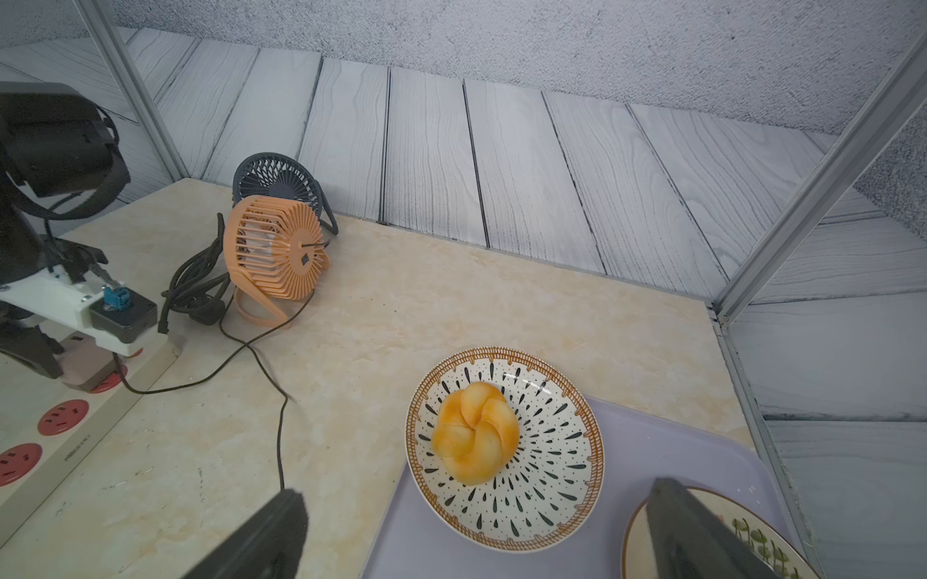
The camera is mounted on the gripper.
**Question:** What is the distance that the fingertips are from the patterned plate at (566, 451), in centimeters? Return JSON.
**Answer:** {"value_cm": 27.6}

